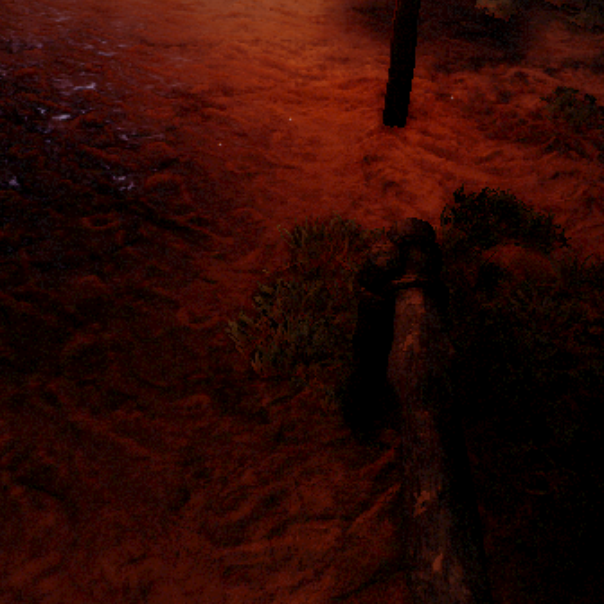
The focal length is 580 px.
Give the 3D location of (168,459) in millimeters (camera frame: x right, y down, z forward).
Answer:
(-509, 605, 2329)

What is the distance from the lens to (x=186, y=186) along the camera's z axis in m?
3.70

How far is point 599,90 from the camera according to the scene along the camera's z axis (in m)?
5.09

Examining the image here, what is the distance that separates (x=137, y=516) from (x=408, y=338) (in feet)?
4.08

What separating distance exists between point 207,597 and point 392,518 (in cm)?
69

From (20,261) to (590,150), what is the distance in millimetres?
3969

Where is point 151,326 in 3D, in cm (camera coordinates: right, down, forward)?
(-70, 11, 283)

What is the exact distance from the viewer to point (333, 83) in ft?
16.1

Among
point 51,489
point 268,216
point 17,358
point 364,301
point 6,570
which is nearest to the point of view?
point 364,301

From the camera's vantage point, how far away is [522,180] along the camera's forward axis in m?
3.89

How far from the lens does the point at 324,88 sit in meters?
4.84

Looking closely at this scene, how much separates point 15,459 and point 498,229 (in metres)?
2.72

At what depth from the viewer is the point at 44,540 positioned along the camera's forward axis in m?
2.11

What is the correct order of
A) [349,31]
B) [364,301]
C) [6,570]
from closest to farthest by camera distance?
1. [364,301]
2. [6,570]
3. [349,31]

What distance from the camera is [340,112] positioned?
4514 mm

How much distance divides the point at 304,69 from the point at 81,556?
14.2 feet

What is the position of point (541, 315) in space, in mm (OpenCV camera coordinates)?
(1243, 66, 2875)

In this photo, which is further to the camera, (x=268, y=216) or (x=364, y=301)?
(x=268, y=216)

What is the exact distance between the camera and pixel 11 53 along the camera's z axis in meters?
5.02

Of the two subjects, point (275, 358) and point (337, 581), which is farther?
point (275, 358)

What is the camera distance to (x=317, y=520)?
7.09ft

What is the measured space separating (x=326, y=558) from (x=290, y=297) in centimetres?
120

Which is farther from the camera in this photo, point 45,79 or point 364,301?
point 45,79
